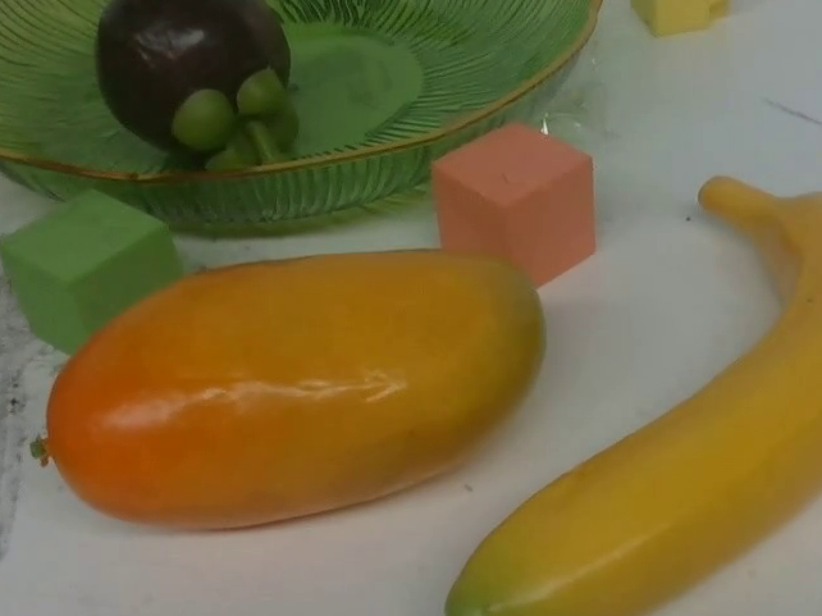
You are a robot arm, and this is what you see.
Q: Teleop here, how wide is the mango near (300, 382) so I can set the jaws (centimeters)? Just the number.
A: 6
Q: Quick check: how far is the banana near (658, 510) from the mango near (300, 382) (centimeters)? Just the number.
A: 8
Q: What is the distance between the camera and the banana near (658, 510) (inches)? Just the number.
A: 10
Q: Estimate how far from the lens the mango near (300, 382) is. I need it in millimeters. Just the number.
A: 259
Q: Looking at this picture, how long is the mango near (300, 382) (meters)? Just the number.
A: 0.12
